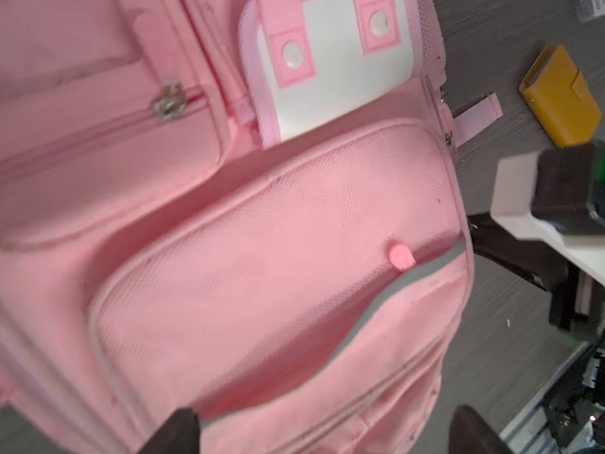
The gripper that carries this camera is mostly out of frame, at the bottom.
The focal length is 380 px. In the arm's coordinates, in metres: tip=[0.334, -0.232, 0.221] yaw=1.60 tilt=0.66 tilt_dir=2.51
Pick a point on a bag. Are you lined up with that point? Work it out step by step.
Bag: pixel (99, 181)
Where the gripper would land, going straight down: (225, 336)
Gap right in the picture: about -0.054 m
Gap up in the picture: about 0.068 m
Picture right, in the arm's axes = (cos(yaw), sin(yaw)) = (cos(1.60), sin(1.60)) = (-0.029, 1.000)
Picture up, in the arm's axes = (-sin(yaw), cos(yaw)) = (-1.000, -0.029)
Move = gap right * picture right + gap up * picture up = -0.054 * (-0.029, 1.000) + 0.068 * (-1.000, -0.029) = (-0.066, -0.056) m
Target = tip + move = (0.334, -0.232) + (-0.066, -0.056) = (0.268, -0.288) m
Distance to move = sqrt((-0.066)^2 + (-0.056)^2) = 0.087 m
Lined up (within 0.02 m)? 0.087 >= 0.02, so no
